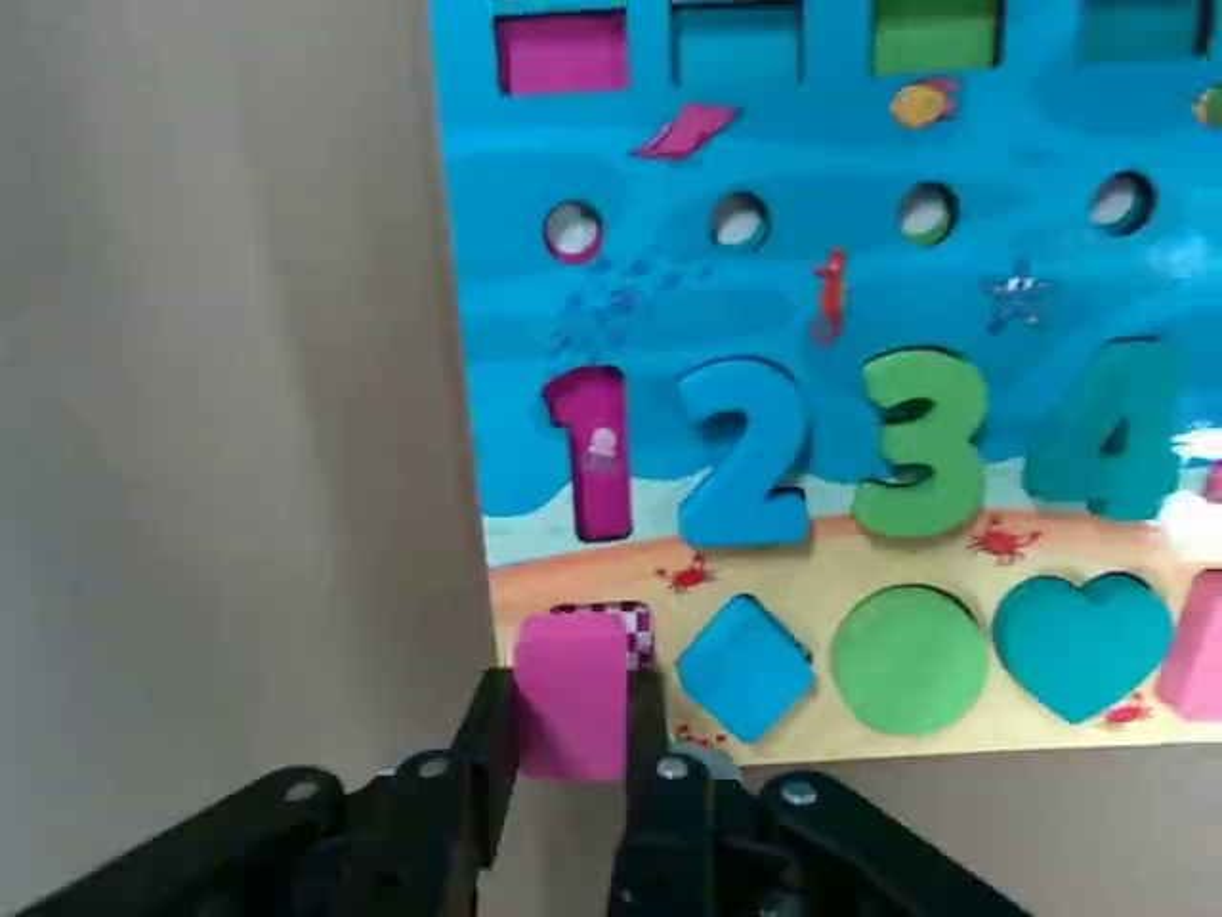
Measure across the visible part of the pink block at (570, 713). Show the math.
Physical size ≈ 3.2 cm
Edges: (570, 616), (570, 778)
Apparent size = 778 - 616 = 162 px
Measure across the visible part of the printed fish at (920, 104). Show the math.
Physical size ≈ 1.3 cm
Edges: (893, 114), (955, 93)
Apparent size = √((955 - 893)² + (114 - 93)²) = 65 px
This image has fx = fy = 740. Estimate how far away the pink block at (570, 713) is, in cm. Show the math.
Distance = focal length · physical size / apparent size = 740 · 3.2 / 162 = 14.6 cm
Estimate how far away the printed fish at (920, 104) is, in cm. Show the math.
Distance = focal length · physical size / apparent size = 740 · 1.3 / 65 = 14.8 cm
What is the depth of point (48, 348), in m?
0.163
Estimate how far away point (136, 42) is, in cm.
14.7
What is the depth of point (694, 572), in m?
0.174
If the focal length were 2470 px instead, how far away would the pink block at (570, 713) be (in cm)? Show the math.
Distance = focal length · physical size / apparent size = 2470 · 3.2 / 162 = 48.8 cm
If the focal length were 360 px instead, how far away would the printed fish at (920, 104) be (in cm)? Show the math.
Distance = focal length · physical size / apparent size = 360 · 1.3 / 65 = 7.2 cm
